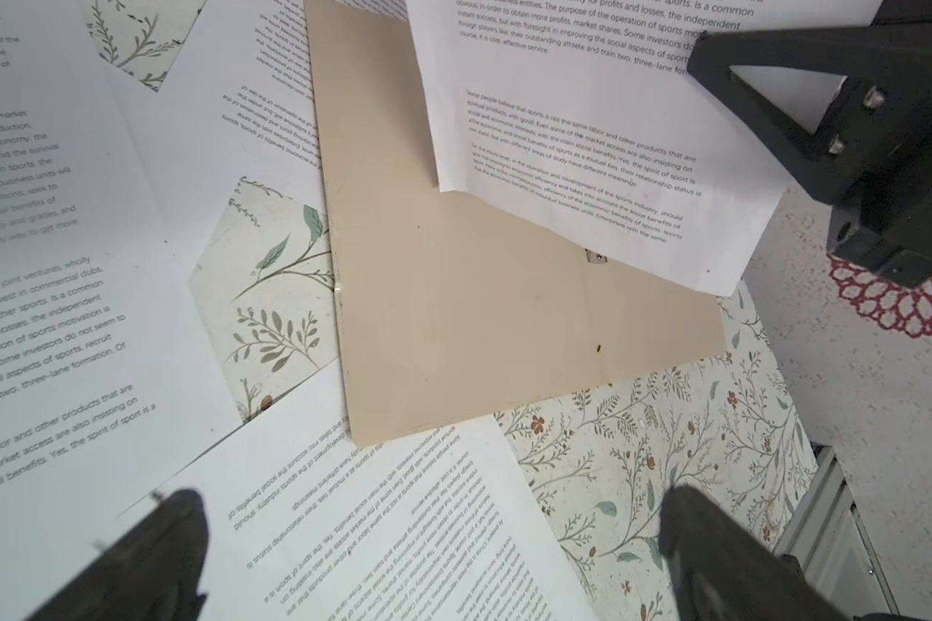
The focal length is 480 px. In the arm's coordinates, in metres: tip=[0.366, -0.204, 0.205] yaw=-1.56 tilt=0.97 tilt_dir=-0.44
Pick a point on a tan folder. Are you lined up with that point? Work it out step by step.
Tan folder: at (485, 322)
Going straight down, the gripper lands at: (229, 473)
Gap right in the image ~ 0.172 m
Gap up in the image ~ 0.094 m
Image right, in the arm's axes = (cos(yaw), sin(yaw)) = (cos(-1.56), sin(-1.56)) = (0.011, -1.000)
Image up, in the arm's axes = (-sin(yaw), cos(yaw)) = (1.000, 0.011)
Move = gap right * image right + gap up * image up = 0.172 * (0.011, -1.000) + 0.094 * (1.000, 0.011) = (0.096, -0.171) m
Target = tip + move = (0.366, -0.204) + (0.096, -0.171) = (0.462, -0.375) m
Distance to move = sqrt(0.096**2 + (-0.171)**2) = 0.196 m
Lined up (within 0.02 m)? 0.196 >= 0.02, so no
